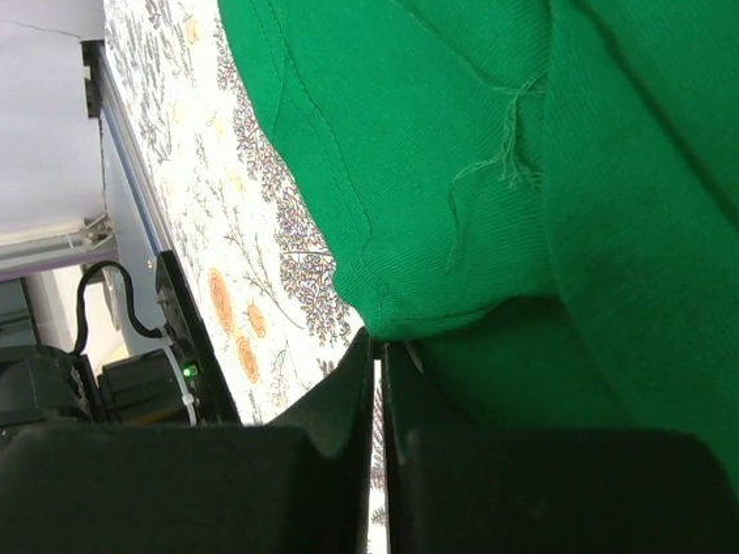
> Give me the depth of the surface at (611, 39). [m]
Roughly 0.072 metres from the viewpoint.
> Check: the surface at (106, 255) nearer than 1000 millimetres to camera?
Yes.
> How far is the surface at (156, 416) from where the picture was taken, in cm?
It's about 35.4 centimetres away.
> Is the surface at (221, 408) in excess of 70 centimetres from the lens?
No.
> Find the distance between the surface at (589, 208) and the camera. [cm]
Estimated at 7.3 centimetres.
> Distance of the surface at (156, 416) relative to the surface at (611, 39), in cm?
Approximately 35.9 centimetres.
